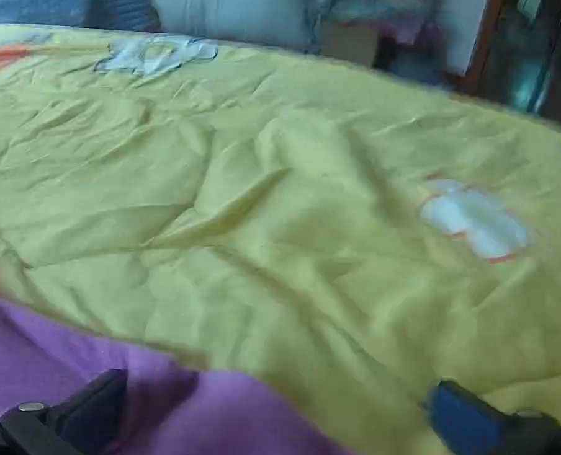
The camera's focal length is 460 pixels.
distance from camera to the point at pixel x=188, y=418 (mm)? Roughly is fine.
Approx. 126 mm
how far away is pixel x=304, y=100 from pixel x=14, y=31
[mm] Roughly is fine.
Approx. 401 mm
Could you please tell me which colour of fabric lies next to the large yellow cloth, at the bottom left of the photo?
Purple fabric
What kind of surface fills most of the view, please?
A wrinkled fabric surface
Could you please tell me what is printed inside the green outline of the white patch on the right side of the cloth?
The patch's outline is orange-red, not green.
